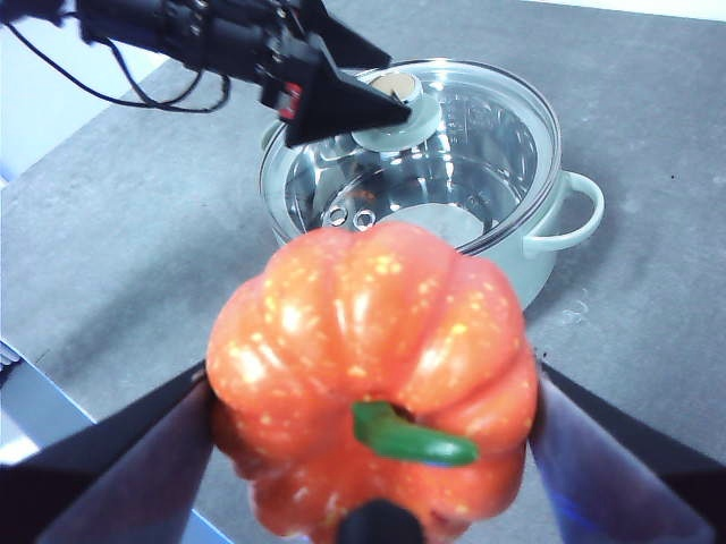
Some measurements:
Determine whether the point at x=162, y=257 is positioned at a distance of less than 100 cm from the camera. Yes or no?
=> Yes
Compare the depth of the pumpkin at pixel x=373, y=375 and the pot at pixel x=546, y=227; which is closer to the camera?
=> The pumpkin
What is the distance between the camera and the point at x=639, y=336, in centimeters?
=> 42.4 cm
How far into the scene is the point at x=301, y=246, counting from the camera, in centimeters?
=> 11.5 cm
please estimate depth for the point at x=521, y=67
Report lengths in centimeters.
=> 67.6 cm
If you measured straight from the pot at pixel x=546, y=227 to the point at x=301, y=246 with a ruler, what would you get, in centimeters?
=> 28.7 cm
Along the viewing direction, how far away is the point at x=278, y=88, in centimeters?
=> 33.6 cm
